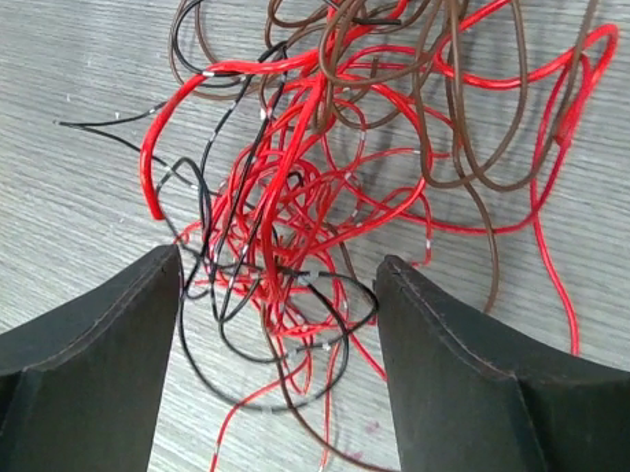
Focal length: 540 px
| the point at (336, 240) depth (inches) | 7.3 |
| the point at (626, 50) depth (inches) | 6.3 |
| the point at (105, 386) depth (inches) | 3.6 |
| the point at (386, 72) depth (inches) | 7.4 |
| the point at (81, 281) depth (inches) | 10.5 |
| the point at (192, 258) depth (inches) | 9.2 |
